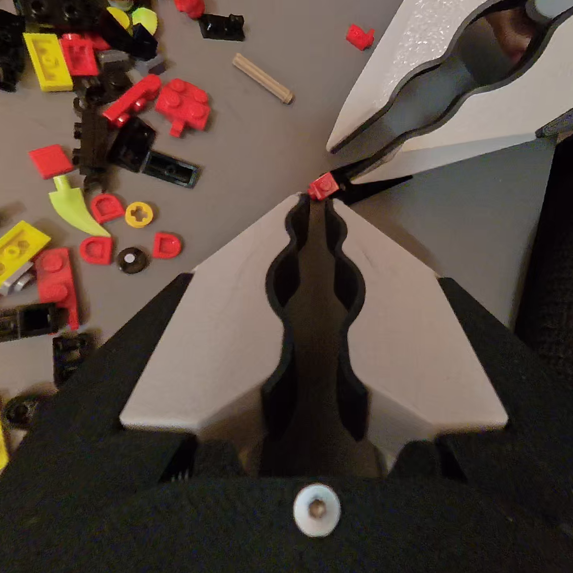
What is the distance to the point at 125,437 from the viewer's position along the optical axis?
68mm

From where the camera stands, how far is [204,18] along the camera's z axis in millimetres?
137

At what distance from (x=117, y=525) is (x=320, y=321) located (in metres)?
0.10

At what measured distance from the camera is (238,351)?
0.261 feet

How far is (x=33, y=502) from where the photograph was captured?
6.2cm

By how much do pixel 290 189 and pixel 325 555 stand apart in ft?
0.40

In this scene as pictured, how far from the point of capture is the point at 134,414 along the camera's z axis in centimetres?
7.1

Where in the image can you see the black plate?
[370,182]

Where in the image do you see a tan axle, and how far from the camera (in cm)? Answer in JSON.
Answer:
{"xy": [263, 79], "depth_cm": 14.5}

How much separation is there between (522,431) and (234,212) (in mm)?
107

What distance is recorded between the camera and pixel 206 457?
0.06 m

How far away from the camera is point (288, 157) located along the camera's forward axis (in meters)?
0.15

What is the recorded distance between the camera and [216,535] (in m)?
0.05

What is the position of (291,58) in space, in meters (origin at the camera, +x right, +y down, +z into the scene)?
(0.003, -0.096, 0.156)

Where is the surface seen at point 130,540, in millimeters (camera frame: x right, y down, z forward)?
(-18, 30, 53)
